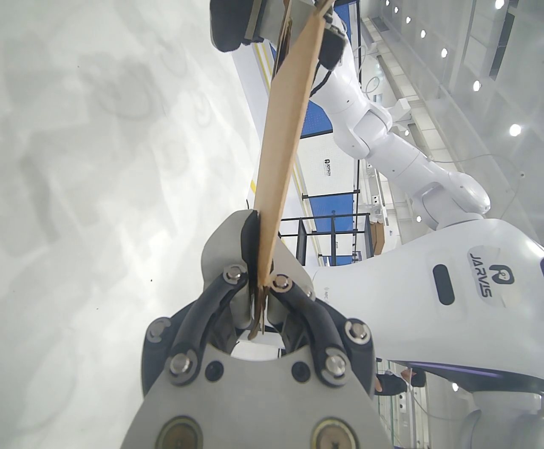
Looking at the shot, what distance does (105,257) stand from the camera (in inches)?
8.18

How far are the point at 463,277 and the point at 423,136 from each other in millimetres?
5721

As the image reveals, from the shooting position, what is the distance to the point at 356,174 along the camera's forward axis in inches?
139.88

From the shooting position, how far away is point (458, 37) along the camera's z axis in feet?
10.453

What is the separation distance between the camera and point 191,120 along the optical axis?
35.0cm

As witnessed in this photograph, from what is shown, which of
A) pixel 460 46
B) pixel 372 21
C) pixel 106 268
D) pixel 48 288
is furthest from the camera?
pixel 372 21

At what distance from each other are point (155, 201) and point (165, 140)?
0.095 metres

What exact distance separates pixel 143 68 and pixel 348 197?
3.865 m

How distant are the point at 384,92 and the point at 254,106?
4.556 meters

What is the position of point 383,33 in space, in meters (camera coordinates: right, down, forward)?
(3.115, -4.870, 4.677)

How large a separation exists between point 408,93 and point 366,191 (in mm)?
2791

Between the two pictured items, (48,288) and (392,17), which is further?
(392,17)

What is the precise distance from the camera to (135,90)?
0.246 metres

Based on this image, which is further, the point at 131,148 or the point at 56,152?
the point at 131,148

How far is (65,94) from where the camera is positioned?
173 mm

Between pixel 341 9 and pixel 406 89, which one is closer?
pixel 341 9

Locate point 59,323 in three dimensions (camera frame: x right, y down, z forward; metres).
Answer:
(-0.174, 0.083, 0.163)

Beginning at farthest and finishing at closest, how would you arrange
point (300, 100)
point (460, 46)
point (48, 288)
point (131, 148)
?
1. point (460, 46)
2. point (131, 148)
3. point (48, 288)
4. point (300, 100)

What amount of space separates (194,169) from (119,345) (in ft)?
0.897

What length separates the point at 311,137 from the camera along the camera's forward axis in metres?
3.396

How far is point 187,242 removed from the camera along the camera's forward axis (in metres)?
0.332

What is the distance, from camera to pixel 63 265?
17.1cm

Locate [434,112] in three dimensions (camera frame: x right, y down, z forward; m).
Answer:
(3.831, -2.530, 4.191)
